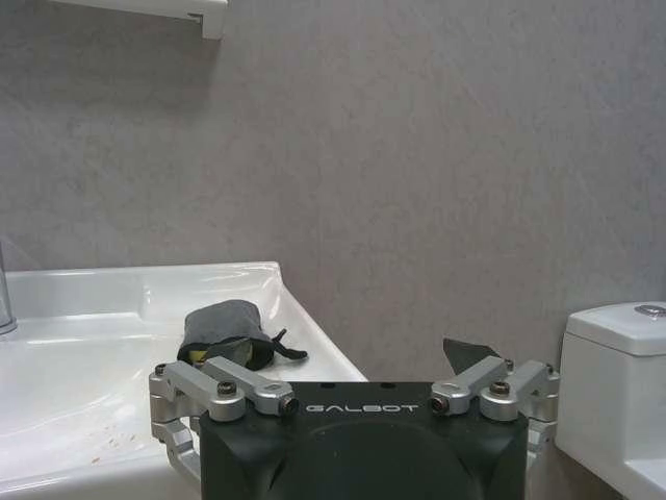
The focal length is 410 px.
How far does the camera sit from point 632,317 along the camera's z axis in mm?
892

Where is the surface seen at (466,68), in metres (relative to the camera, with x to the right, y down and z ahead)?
(0.271, -0.364, 0.789)

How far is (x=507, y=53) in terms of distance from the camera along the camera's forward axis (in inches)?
31.98

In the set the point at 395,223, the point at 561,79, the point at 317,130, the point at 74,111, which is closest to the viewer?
the point at 74,111

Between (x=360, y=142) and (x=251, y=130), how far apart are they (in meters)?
0.199

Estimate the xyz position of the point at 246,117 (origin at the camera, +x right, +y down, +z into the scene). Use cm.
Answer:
(-13.8, -22.9, 67.7)

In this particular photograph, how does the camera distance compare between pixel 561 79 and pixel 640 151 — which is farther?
pixel 640 151

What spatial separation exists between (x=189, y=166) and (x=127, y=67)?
170 mm

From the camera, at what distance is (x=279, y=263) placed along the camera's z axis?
0.734 m

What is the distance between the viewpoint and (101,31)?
59.6 centimetres

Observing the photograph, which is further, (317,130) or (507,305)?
(507,305)

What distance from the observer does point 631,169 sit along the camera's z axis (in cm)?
95.6

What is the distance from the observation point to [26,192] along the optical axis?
59.6 cm

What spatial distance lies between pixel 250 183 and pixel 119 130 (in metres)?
0.216

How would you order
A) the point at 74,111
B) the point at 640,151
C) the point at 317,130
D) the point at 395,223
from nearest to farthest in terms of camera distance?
1. the point at 74,111
2. the point at 317,130
3. the point at 395,223
4. the point at 640,151

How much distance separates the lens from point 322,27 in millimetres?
694

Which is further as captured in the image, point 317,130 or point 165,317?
point 317,130

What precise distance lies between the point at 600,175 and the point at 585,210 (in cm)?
9.0

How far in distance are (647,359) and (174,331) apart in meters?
0.890

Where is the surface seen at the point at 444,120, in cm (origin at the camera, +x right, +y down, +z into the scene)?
(22.8, -26.2, 79.1)

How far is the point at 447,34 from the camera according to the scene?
0.767 meters

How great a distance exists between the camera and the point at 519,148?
85.3 centimetres

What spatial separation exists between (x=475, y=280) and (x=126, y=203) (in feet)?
2.259
